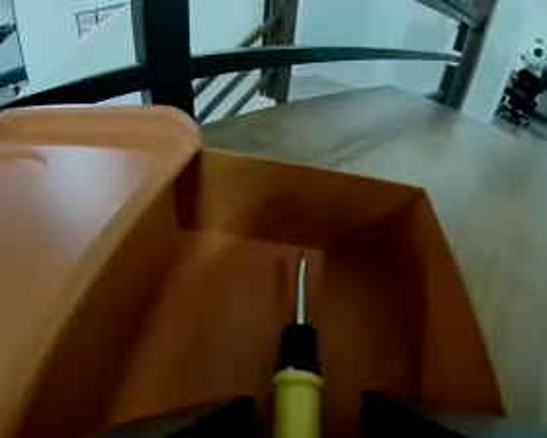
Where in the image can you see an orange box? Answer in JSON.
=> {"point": [352, 292]}
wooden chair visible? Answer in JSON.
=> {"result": false}
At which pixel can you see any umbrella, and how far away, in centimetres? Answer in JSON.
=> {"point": null, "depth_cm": null}
